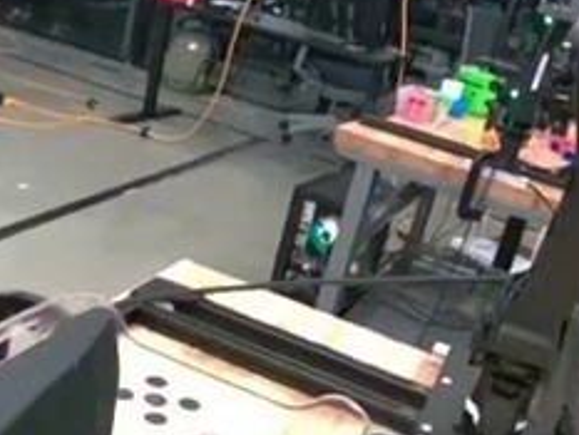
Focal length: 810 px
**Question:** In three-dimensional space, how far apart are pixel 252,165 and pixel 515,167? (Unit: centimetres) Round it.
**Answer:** Estimated: 268 cm.

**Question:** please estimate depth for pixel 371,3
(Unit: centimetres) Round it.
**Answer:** I'd say 437 cm.

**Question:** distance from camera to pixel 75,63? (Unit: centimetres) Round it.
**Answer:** Maybe 544 cm.

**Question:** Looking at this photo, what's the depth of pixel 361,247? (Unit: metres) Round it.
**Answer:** It's about 2.33 m away.

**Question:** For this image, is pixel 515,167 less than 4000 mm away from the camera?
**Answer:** yes

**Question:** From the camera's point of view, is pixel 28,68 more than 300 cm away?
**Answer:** yes

